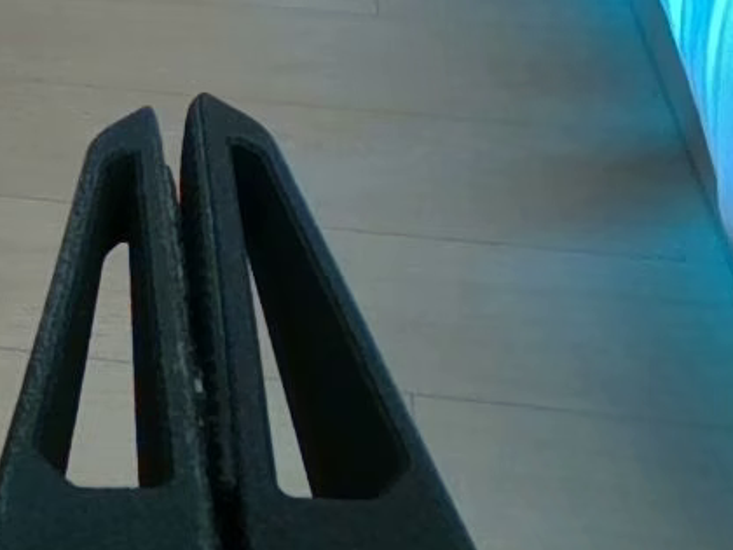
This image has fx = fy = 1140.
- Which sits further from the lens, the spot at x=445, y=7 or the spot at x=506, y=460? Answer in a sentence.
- Seen from the camera, of the spot at x=506, y=460 and the spot at x=445, y=7 the further one is the spot at x=445, y=7.
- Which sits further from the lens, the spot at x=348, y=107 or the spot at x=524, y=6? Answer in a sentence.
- Seen from the camera, of the spot at x=524, y=6 and the spot at x=348, y=107 the further one is the spot at x=524, y=6.
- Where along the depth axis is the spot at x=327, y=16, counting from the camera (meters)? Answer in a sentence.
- The camera is separated from the spot at x=327, y=16 by 1.44 m.
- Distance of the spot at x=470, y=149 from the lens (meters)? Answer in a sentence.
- The depth of the spot at x=470, y=149 is 1.29 m.
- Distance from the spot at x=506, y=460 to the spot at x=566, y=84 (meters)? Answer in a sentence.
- Taking depth into account, the spot at x=566, y=84 and the spot at x=506, y=460 are 0.57 m apart.
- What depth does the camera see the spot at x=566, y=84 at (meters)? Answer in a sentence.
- Along the camera's viewing axis, the spot at x=566, y=84 is 1.41 m out.
